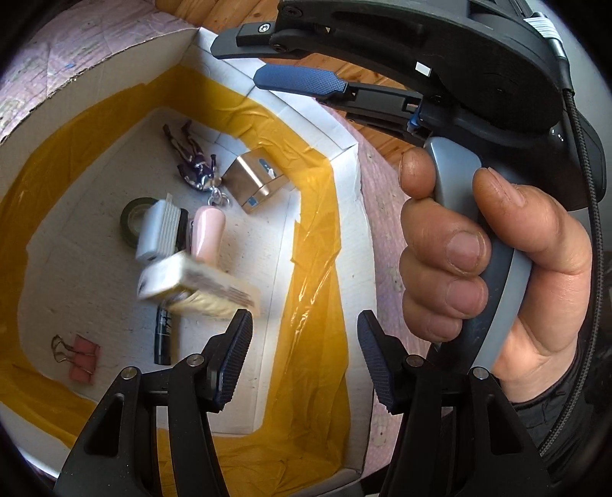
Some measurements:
**Need to know if the black marker at pixel (163, 333) is further from the camera than the figurine at pixel (189, 156). Answer yes or no.**
No

**Need to know if the gold box at pixel (256, 182) is further from the camera than the pink case at pixel (207, 233). Answer yes or no.**
Yes

**Need to know if the spot at (280, 334) is further from the camera than the white cardboard box at pixel (346, 152). Answer yes or no.**
No

**Need to know if the spot at (353, 193) is further from the camera than the green tape roll at pixel (131, 220). Answer yes or no.**
Yes

**Which has more distance from the camera: the spot at (137, 83) or the spot at (203, 73)?**
The spot at (203, 73)

**The spot at (254, 64) is how far from the camera?**
17.3 centimeters

**Q: distance between the green tape roll at pixel (131, 220) and the black marker at pixel (163, 333)?**
9.8 centimeters

**In this image, is the spot at (344, 303) over 9.5 centimeters away from the camera? Answer yes or no.**
Yes

